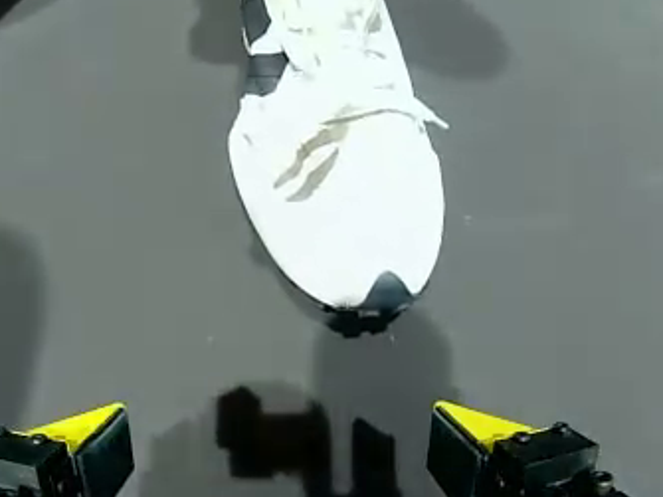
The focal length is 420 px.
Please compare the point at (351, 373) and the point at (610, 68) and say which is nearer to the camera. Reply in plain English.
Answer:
Going with the point at (351, 373).
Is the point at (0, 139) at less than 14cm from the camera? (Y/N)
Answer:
N
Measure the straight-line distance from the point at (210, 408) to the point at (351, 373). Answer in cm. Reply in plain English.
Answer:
Around 7.8cm.
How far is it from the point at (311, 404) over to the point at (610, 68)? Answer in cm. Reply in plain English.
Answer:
It's about 39.9cm.
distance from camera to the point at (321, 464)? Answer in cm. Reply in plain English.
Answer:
The depth is 19.9cm.
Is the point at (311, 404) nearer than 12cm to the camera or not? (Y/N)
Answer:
N
